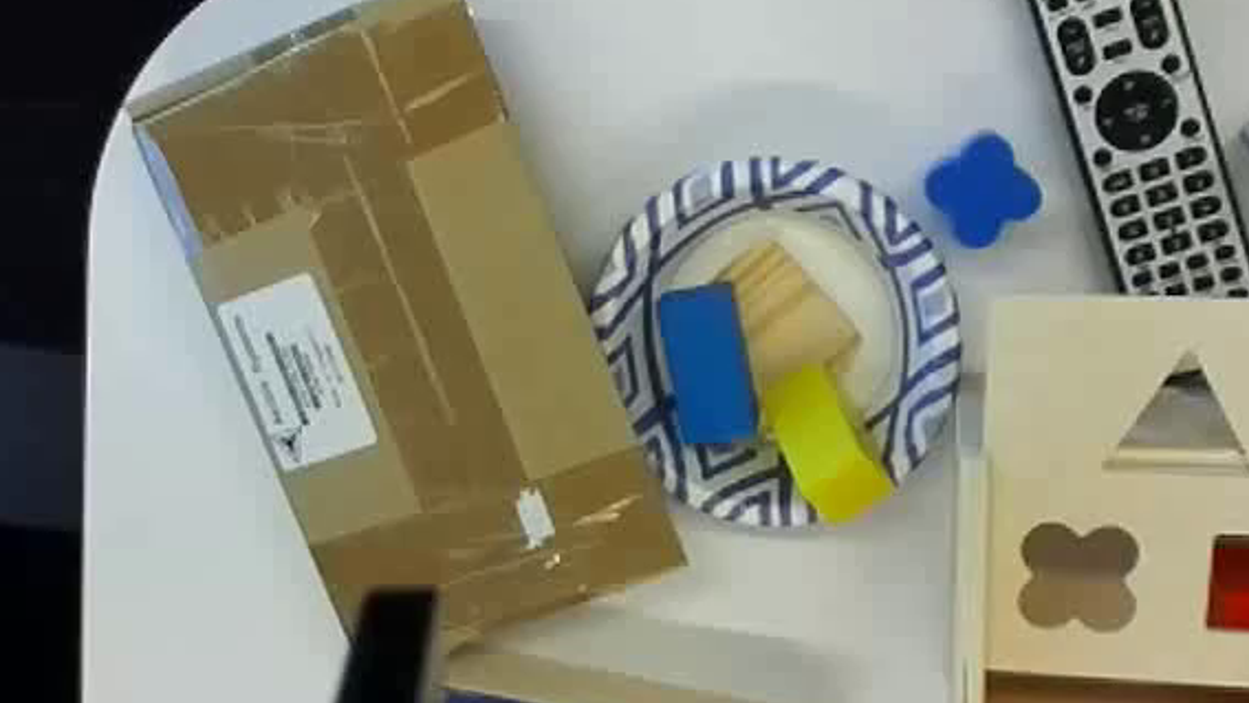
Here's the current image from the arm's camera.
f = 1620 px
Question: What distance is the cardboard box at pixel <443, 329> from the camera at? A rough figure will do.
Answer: 64cm

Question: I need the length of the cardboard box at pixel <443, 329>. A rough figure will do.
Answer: 25cm

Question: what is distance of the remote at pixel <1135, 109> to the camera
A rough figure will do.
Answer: 60cm

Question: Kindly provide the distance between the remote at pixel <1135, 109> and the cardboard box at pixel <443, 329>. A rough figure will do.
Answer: 27cm

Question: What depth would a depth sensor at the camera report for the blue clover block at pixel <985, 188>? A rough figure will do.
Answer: 61cm

